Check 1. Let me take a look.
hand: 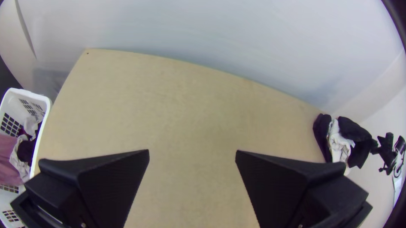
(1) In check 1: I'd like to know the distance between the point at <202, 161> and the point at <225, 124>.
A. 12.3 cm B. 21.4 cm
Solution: A.
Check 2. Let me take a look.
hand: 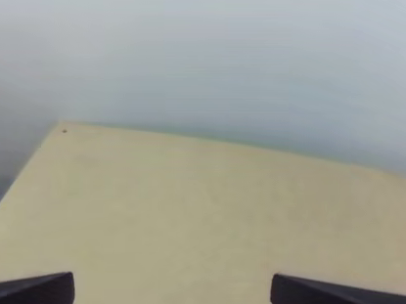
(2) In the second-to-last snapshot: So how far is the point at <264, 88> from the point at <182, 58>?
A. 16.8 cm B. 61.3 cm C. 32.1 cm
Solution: C.
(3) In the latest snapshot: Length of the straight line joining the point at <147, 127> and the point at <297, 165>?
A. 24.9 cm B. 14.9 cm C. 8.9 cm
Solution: A.
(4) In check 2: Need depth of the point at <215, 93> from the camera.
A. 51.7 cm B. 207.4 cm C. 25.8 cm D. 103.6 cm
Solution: A.
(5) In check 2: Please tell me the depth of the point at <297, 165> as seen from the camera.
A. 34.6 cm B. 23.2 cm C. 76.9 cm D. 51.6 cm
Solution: D.
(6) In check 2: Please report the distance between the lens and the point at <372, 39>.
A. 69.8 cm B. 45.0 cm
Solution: B.
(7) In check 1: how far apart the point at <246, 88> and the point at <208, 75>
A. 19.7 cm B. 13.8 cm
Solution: B.
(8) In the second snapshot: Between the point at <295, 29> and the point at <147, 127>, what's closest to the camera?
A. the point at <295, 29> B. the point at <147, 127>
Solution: A.
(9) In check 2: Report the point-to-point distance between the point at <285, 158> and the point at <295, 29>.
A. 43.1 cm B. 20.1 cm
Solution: B.
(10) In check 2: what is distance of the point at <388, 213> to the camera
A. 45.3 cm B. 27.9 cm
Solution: A.
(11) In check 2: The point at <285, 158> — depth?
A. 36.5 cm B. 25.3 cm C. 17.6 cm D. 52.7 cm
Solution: D.
